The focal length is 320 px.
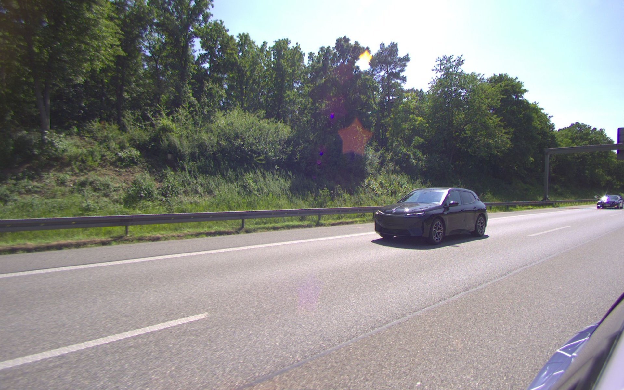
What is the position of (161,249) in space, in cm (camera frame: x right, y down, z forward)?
(-378, 145, 831)

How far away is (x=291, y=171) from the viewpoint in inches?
866

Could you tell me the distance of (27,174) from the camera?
12966 mm

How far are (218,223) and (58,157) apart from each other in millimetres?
7625

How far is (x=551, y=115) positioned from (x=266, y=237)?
2684 inches

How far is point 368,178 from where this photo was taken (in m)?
25.5

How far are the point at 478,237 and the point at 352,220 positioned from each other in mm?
6330

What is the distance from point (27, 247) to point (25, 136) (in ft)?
26.0

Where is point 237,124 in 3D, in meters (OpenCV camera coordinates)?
(-4.37, -4.00, 19.97)

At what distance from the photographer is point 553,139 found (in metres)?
63.3

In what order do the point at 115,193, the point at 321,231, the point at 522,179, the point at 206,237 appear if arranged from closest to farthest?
1. the point at 206,237
2. the point at 321,231
3. the point at 115,193
4. the point at 522,179

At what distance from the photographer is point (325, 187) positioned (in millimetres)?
21605

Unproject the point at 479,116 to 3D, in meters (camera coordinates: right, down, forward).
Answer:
(22.86, -9.54, 42.99)

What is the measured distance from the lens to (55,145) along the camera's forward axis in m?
14.1

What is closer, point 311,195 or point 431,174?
point 311,195

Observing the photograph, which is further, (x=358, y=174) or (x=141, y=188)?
(x=358, y=174)

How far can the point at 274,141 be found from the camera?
2174 centimetres

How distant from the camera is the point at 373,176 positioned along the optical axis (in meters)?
27.4

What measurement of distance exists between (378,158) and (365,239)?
20256 millimetres

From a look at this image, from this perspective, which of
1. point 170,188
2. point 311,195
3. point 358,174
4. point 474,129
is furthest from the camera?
point 474,129

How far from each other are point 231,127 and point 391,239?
47.2 feet

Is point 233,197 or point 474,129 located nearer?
point 233,197

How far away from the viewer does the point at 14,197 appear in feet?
38.8
